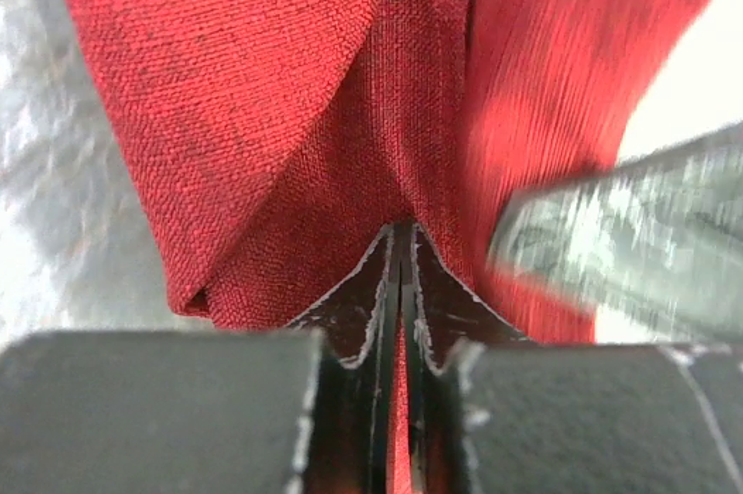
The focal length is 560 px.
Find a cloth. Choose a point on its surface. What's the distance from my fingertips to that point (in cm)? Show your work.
Where the fingertips would meet: at (401, 238), depth ≈ 14.9 cm
Cloth: at (341, 59), depth ≈ 12.0 cm
Ahead = object depth - fingertip depth = 12.0 - 14.9 = -2.9 cm
Right of the fingertips ≈ -1.3 cm
Down from the fingertips ≈ -4.2 cm
Straight-line distance = √(ahead² + right² + down²) = √((-2.9)² + (-1.3)² + (-4.2)²) = 5.3 cm
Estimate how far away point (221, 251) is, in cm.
11.2
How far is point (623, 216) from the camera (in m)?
0.102
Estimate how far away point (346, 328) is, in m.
0.082
